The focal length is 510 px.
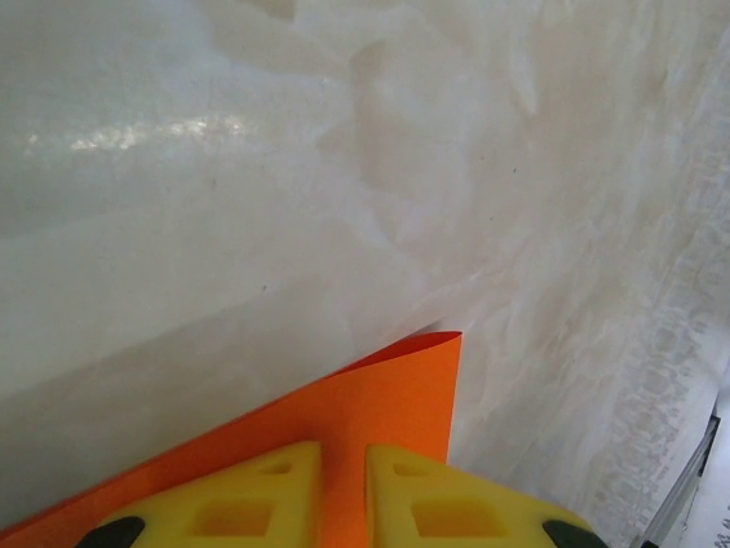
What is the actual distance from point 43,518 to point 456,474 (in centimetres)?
5.6

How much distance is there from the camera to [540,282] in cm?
14.4

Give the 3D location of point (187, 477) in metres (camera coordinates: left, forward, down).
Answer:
(0.026, 0.073, 0.030)

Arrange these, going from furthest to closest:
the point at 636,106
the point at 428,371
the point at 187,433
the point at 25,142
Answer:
the point at 636,106 > the point at 428,371 > the point at 187,433 > the point at 25,142

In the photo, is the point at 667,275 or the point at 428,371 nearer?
the point at 428,371

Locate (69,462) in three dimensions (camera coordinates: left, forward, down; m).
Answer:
(0.036, 0.059, 0.023)

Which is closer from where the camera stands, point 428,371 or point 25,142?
point 25,142

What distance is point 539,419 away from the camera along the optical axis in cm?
17.5

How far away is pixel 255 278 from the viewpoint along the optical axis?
2.86 inches

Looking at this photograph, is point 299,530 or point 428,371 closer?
point 299,530

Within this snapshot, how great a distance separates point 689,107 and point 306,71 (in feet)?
0.614

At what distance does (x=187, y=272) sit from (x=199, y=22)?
3.0 cm

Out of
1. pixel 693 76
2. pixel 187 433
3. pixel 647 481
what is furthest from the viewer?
pixel 647 481

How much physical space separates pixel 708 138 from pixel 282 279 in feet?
0.767

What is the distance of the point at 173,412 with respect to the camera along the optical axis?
0.225 ft

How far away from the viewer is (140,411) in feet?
0.213

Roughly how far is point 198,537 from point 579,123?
12.7cm

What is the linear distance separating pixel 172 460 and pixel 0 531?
0.069 feet

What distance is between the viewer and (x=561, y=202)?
14.0cm

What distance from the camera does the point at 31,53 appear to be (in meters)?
0.047

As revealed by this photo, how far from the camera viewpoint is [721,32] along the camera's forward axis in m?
0.201

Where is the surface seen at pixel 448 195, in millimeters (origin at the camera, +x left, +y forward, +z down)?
(-16, 101, -15)

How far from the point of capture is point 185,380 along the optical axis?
69 millimetres
